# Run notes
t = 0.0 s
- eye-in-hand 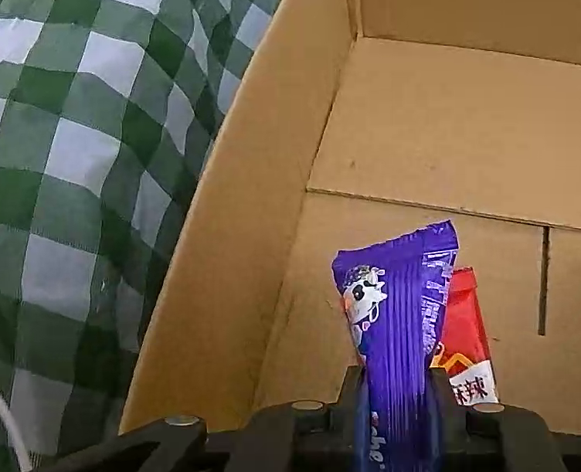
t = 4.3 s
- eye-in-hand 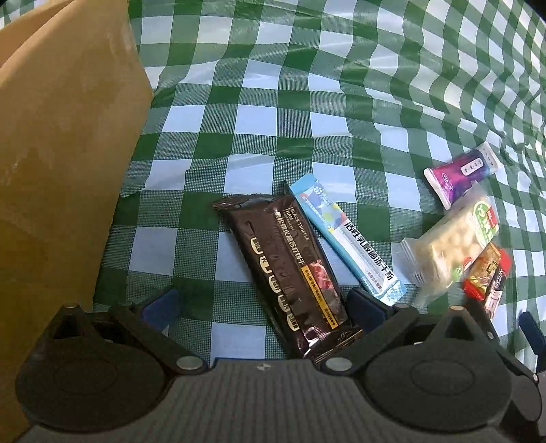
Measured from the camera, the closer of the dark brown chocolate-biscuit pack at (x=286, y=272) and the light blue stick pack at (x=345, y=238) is the dark brown chocolate-biscuit pack.
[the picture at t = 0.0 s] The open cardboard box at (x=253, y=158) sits 0.259 metres from the camera.
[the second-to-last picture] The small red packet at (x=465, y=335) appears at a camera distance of 0.256 metres.
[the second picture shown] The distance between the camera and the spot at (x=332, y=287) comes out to 0.144 metres.
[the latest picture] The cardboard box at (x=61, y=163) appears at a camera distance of 0.099 metres.
